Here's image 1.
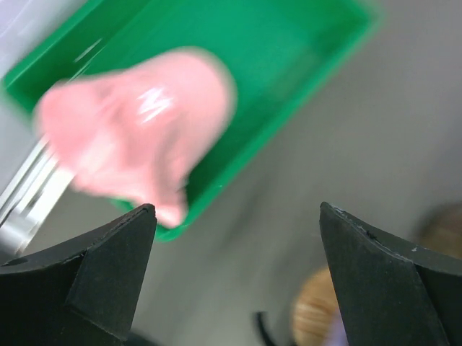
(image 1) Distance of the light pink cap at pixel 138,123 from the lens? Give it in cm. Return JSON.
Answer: {"estimate_cm": 26}
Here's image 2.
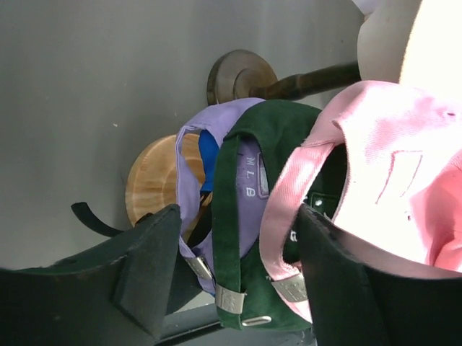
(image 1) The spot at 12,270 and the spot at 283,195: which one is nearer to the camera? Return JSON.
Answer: {"estimate": "spot at 12,270"}
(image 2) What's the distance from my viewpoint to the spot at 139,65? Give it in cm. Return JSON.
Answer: {"estimate_cm": 33}
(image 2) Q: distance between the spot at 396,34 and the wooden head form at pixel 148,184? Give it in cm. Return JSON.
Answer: {"estimate_cm": 28}
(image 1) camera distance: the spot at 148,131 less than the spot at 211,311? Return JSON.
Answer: {"estimate": true}
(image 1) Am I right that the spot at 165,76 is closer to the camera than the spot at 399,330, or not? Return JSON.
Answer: {"estimate": false}
